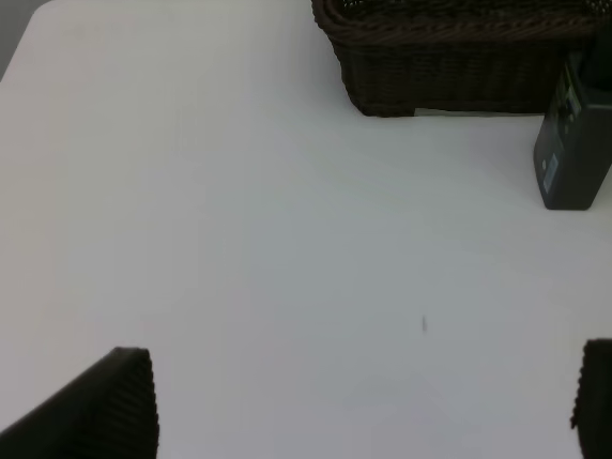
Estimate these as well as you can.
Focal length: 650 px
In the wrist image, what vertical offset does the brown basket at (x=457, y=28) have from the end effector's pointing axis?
up 1.2 cm
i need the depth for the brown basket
45.6 cm
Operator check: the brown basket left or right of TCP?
right
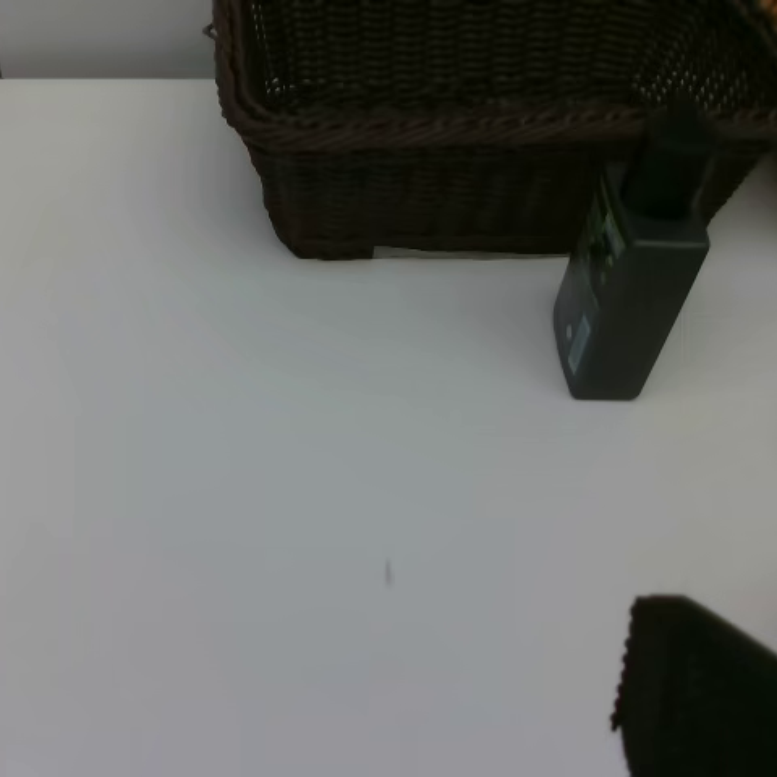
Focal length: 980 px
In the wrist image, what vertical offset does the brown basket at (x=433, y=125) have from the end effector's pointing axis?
up 1.2 cm
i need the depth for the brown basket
45.7 cm
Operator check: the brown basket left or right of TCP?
right
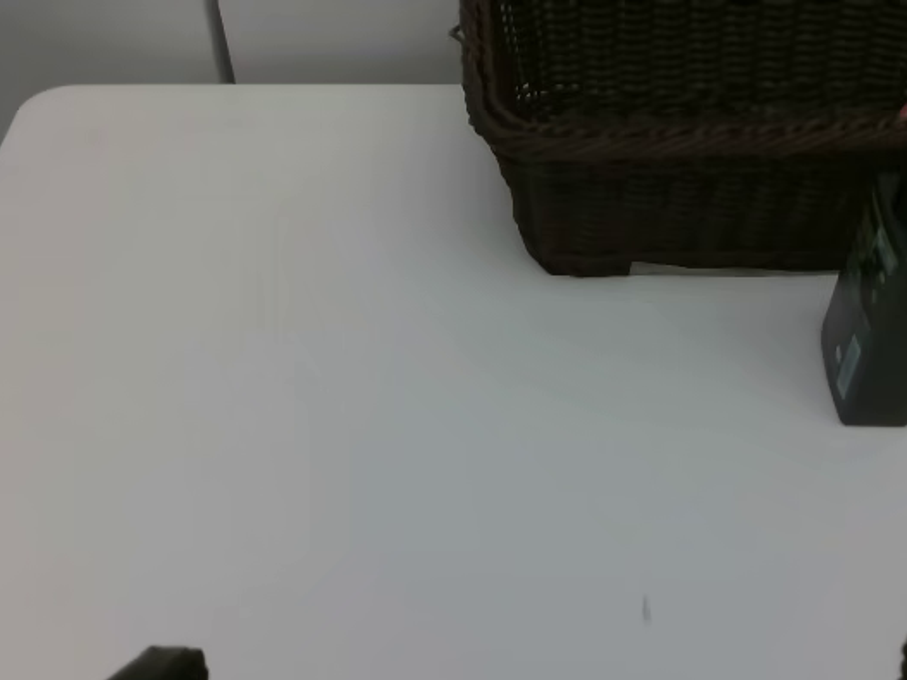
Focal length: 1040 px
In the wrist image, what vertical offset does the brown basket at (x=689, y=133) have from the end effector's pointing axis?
up 1.2 cm
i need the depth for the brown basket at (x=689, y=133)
45.6 cm
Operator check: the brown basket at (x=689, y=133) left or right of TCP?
right
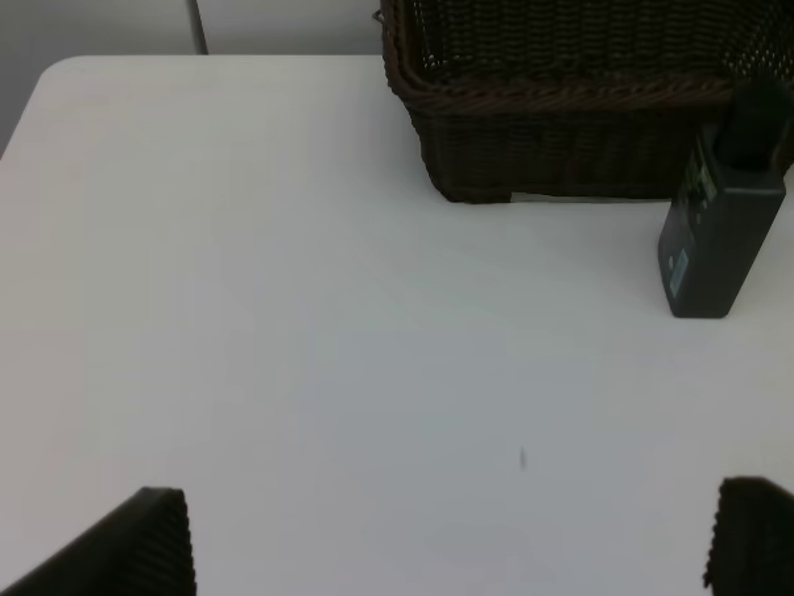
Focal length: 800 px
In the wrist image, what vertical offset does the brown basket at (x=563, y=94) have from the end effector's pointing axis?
up 1.2 cm
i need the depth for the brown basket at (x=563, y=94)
45.5 cm
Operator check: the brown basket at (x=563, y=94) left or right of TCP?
right
